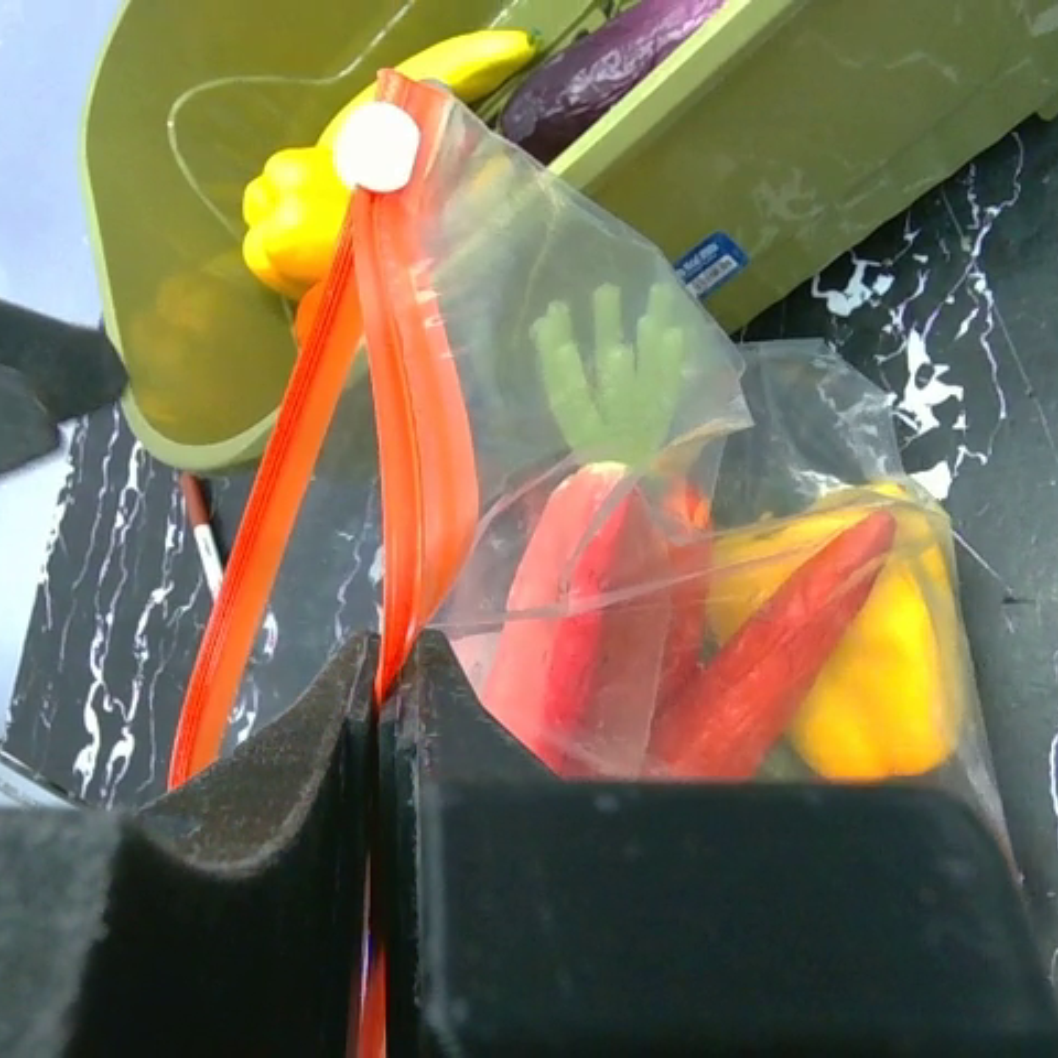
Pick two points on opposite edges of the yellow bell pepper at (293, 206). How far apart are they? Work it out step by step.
Real size ≈ 6.3 cm
Edges: (271, 287), (309, 149)
Size in the image = sqrt((309 - 271)^2 + (287 - 149)^2) = 143 px
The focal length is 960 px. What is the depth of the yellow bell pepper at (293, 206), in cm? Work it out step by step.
Depth = focal length * real size / size in the image = 960 * 6.3 / 143 = 42.3 cm
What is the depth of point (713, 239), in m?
0.302
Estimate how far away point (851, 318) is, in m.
0.366
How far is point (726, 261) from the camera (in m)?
0.317
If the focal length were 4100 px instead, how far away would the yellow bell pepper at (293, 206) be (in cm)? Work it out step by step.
Depth = focal length * real size / size in the image = 4100 * 6.3 / 143 = 180.6 cm
